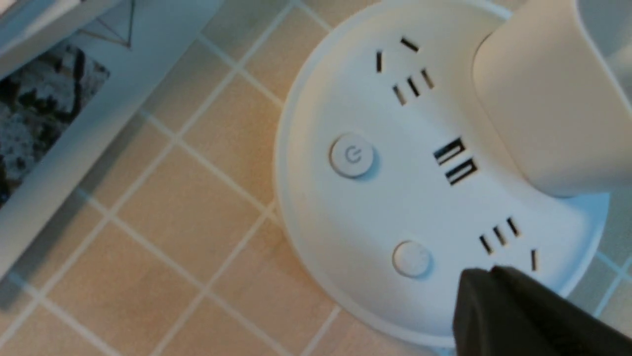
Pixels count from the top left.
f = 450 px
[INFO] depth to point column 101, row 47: 0.181m
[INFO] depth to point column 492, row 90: 0.159m
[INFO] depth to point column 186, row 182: 0.182m
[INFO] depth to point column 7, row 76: 0.175m
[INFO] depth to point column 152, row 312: 0.175m
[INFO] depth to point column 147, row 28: 0.184m
